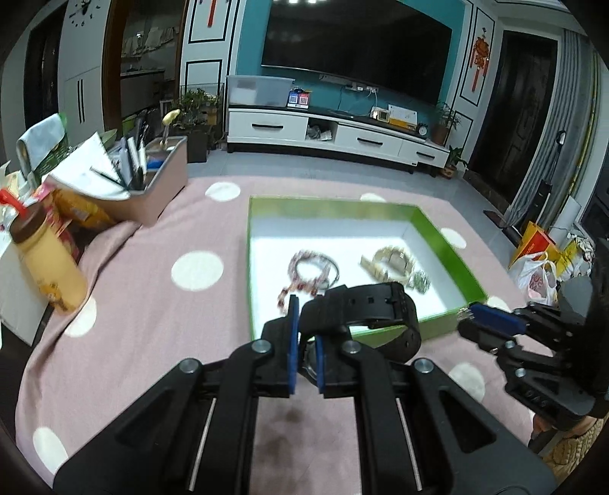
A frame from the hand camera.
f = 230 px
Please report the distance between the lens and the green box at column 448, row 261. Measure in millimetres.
About 294 millimetres
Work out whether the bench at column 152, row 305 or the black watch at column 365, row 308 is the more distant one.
The bench
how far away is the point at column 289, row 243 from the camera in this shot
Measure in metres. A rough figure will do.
About 0.35 metres
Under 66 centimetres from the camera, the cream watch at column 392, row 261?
Yes
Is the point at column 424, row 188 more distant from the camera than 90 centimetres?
Yes
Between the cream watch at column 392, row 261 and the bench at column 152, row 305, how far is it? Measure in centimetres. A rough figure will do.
About 33 centimetres
